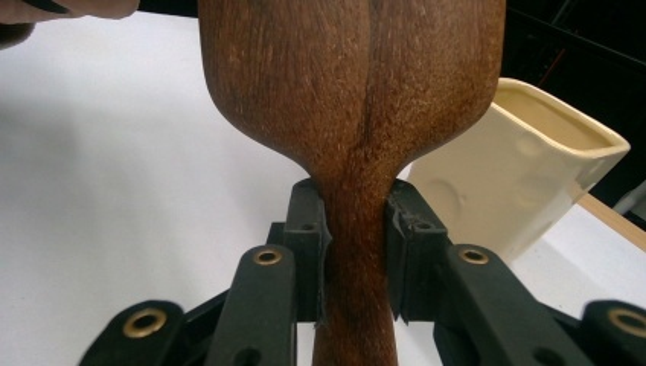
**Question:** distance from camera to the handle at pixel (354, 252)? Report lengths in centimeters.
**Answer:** About 8.3 centimeters.

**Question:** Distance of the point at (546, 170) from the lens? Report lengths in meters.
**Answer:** About 0.158 meters.

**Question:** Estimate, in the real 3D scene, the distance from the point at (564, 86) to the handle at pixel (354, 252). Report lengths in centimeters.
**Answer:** About 183.8 centimeters.

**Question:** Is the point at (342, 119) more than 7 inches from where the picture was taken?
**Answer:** No.

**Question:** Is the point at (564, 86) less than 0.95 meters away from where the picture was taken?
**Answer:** No.

